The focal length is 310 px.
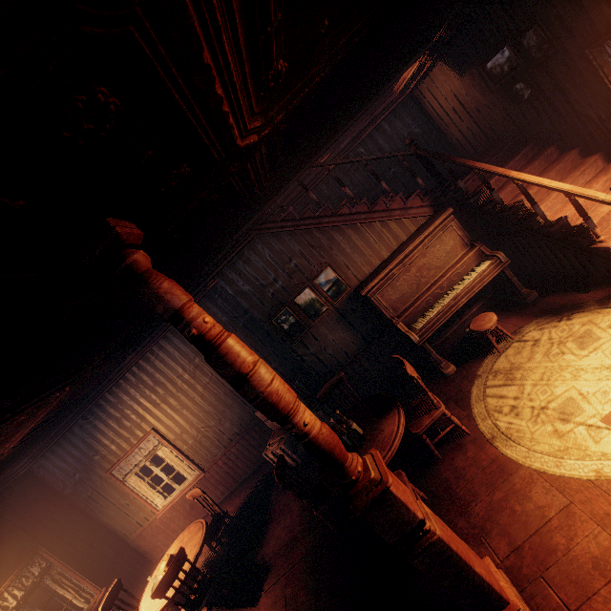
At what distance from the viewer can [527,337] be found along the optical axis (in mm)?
4250

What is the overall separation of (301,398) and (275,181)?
402cm

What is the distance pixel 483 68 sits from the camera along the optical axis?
4.66m

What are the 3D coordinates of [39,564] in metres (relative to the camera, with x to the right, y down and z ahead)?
(-5.17, 5.04, 5.94)

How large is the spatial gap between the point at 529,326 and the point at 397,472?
2.84 m

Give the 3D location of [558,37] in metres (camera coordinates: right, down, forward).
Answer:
(3.06, -3.24, 3.69)

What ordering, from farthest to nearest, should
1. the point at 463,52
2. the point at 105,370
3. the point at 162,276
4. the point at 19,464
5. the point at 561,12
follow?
the point at 19,464
the point at 105,370
the point at 463,52
the point at 561,12
the point at 162,276

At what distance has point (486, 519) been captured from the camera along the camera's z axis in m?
2.95

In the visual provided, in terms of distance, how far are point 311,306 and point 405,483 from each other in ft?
10.3

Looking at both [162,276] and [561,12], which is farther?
[561,12]

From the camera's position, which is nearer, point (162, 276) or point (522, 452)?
point (162, 276)

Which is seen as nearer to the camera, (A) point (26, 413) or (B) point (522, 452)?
(B) point (522, 452)

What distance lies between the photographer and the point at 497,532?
281 cm

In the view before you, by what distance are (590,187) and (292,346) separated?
499 cm

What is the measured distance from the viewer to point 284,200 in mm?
6473

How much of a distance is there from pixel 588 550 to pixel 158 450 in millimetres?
7604

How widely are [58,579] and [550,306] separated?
33.1ft

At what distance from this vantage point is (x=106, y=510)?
7344 millimetres

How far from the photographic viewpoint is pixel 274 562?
4590 millimetres

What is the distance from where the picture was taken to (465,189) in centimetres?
504

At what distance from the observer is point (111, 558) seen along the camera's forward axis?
700 centimetres

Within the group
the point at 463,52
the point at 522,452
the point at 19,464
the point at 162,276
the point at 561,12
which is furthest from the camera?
the point at 19,464

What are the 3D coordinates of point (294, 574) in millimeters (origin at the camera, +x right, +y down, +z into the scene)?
(-149, 3653, 4152)
